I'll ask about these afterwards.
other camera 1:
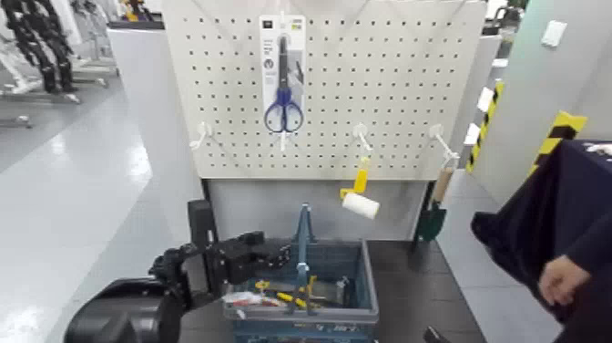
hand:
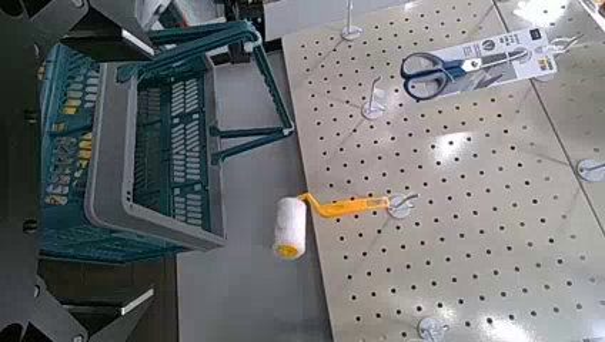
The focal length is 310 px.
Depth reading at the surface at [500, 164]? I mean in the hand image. 0.472 metres
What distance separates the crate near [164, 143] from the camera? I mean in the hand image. 0.464 metres
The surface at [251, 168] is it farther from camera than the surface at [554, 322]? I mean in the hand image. yes
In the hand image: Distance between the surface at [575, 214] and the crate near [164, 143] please 0.607 metres
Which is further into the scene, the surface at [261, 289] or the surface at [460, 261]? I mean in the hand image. the surface at [261, 289]
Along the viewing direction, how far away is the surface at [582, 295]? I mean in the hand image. 0.408 metres
